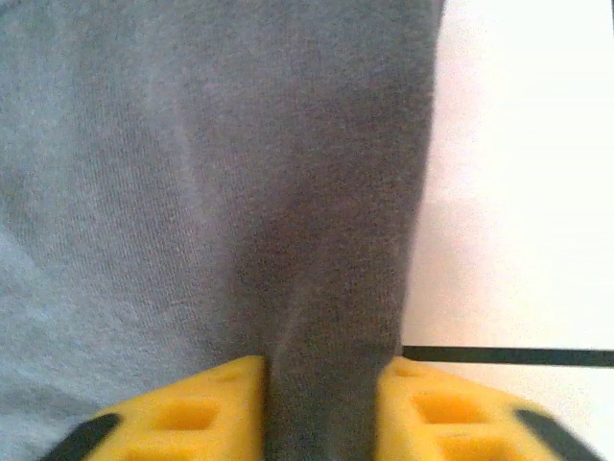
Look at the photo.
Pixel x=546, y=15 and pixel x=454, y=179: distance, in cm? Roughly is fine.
approximately 4 centimetres

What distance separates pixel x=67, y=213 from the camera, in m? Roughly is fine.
approximately 0.11 metres

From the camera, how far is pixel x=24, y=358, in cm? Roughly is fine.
approximately 12 centimetres

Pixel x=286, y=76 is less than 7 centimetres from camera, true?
no

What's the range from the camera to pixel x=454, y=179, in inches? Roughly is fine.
approximately 4 inches

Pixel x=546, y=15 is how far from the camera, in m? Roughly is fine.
approximately 0.09 metres

